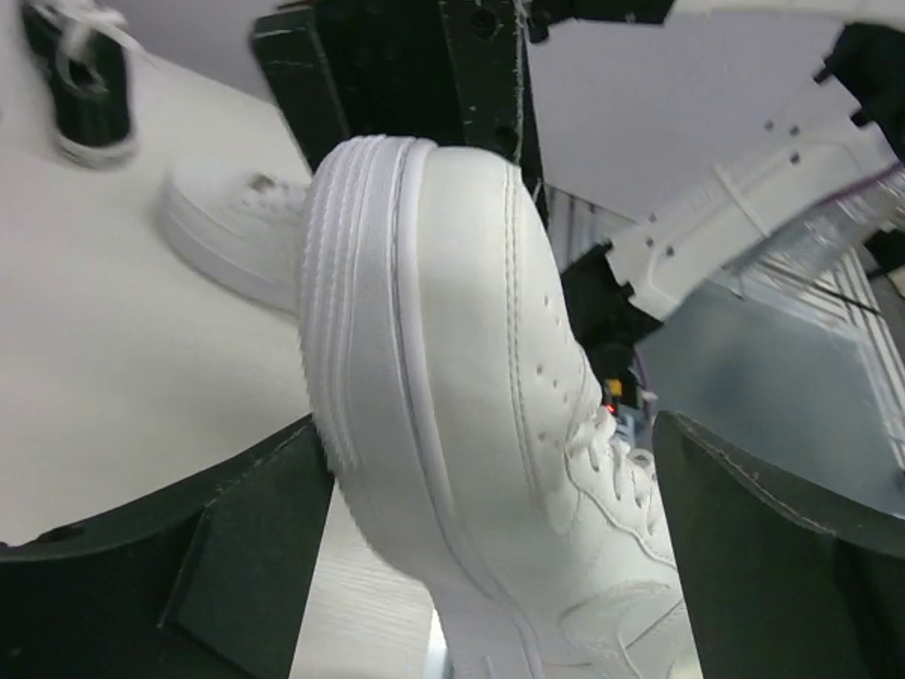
What is the fingertip distance to the white sneaker at pixel (487,477)? In centimeters, please.
1.3 centimetres.
